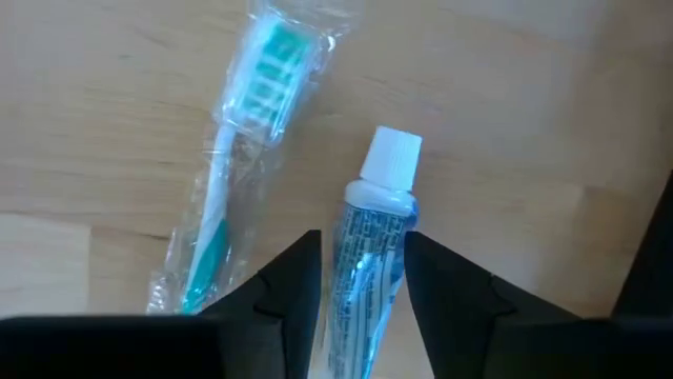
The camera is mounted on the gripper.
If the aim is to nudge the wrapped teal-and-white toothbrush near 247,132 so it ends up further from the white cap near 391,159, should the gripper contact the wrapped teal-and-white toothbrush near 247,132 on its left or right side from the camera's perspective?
Right.
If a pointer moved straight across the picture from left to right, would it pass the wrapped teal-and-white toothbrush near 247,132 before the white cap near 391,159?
Yes.
